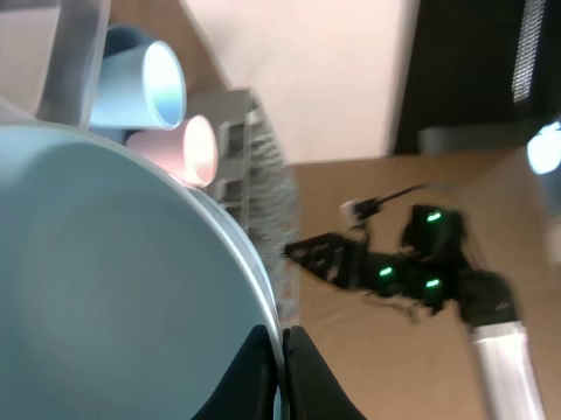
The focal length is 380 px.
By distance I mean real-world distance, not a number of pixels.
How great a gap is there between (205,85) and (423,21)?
1.543 ft

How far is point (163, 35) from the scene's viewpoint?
1.771 feet

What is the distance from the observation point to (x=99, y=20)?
25.0 centimetres

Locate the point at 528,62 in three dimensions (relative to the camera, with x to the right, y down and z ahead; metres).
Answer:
(0.610, -0.363, 0.935)

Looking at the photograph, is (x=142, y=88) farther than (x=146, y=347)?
Yes

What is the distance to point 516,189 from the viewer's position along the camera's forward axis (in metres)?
1.135

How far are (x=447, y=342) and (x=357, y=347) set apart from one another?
245 mm

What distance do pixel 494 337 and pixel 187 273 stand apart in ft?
1.498

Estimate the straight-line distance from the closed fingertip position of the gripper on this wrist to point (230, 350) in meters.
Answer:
0.030

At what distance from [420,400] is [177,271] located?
108.6 centimetres

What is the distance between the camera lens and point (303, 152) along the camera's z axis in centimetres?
122.4

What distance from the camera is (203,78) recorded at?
70.1 cm

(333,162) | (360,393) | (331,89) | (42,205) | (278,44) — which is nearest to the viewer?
(42,205)

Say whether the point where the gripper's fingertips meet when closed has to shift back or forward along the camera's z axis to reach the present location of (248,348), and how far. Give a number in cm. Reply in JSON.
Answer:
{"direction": "back", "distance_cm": 1.7}

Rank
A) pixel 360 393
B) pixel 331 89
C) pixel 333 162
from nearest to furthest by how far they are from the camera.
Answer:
pixel 331 89, pixel 360 393, pixel 333 162

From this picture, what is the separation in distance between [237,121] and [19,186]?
540 mm

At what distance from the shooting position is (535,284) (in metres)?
1.057

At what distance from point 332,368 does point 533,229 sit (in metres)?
0.701

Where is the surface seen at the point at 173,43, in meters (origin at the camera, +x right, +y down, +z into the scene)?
(-0.163, -0.253, 0.573)

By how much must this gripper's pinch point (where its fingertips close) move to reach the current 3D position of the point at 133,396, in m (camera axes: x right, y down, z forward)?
(-0.047, 0.030, 0.032)

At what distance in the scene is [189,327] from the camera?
124 mm

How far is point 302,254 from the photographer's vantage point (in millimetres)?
501

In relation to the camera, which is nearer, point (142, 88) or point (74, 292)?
point (74, 292)

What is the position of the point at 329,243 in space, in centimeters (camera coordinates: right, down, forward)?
(6.2, 4.3, 48.8)

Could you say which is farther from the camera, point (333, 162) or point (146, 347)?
point (333, 162)

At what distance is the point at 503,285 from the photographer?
1.483ft

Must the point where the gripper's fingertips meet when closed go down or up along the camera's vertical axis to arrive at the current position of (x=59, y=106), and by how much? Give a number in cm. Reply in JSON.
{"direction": "up", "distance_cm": 9.8}
